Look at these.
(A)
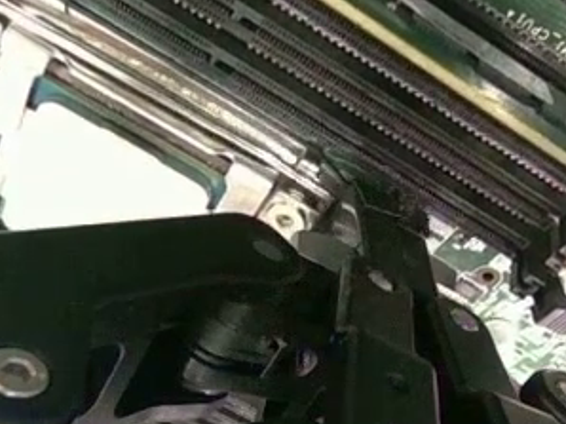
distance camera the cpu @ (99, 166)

About 6.2 inches

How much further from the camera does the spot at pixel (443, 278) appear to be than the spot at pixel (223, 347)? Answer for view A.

About 2.2 inches

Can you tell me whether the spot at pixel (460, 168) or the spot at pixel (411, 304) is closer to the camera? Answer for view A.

The spot at pixel (411, 304)

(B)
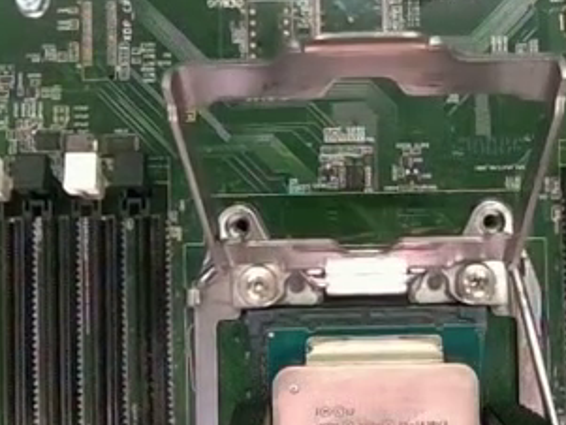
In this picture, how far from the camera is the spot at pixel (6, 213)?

About 6.6 inches

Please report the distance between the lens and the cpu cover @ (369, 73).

About 6.5 inches

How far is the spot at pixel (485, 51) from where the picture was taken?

About 6.3 inches

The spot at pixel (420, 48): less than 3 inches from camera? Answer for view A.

No

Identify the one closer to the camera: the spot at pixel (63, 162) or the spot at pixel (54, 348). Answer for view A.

The spot at pixel (54, 348)

